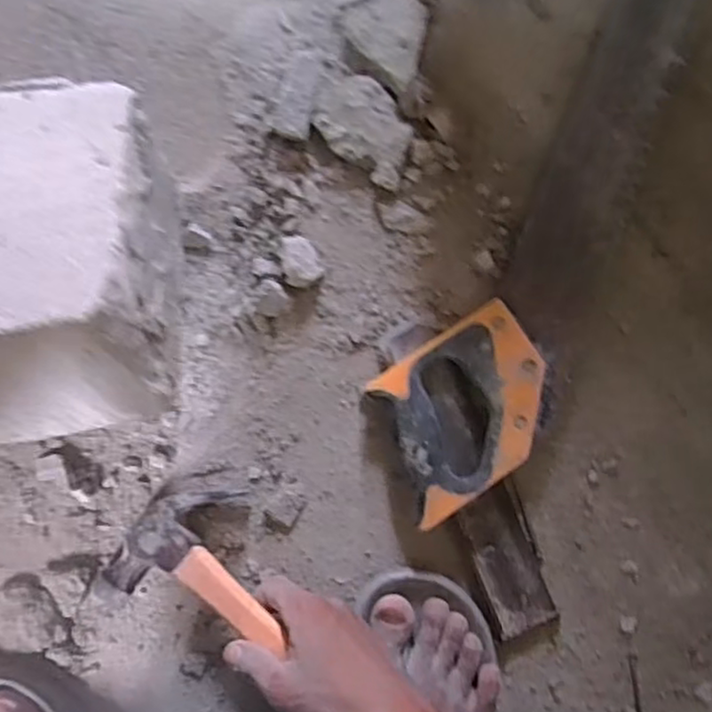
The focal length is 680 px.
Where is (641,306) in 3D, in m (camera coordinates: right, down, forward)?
(0.224, -0.038, 0.515)

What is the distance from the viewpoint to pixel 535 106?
1.718 ft

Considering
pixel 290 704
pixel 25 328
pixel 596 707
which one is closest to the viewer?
pixel 25 328

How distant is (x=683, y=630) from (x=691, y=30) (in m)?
0.465

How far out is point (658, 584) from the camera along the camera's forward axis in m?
0.507

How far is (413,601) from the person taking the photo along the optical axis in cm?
50.1

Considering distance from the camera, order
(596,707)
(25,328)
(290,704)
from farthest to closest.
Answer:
(596,707) → (290,704) → (25,328)

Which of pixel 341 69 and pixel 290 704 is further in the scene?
pixel 341 69

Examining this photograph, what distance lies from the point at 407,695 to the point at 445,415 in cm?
19.9

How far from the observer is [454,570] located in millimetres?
506

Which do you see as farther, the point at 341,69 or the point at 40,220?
the point at 341,69

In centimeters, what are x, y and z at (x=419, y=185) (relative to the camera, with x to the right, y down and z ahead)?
(5.0, -12.9, 52.5)

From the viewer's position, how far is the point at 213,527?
521mm

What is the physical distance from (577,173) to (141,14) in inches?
13.73

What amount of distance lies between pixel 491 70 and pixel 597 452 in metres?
0.308

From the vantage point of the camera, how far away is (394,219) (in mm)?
525

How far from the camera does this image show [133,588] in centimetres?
50.0

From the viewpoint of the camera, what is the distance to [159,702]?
0.520m

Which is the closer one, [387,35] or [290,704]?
[290,704]

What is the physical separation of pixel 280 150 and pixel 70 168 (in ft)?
0.528

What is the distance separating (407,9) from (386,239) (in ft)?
0.554

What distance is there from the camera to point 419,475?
0.484 metres

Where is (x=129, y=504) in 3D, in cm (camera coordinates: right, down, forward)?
(-17.1, 11.5, 52.4)
